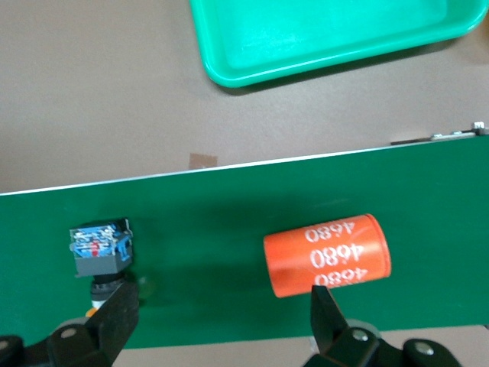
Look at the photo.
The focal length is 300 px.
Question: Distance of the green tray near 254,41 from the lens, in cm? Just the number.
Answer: 28.9

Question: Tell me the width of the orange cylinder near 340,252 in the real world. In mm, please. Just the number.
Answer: 45

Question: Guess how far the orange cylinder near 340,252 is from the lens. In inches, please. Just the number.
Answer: 7.9

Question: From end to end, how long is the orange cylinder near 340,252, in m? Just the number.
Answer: 0.081

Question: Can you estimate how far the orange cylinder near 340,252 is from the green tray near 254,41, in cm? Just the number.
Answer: 21.4

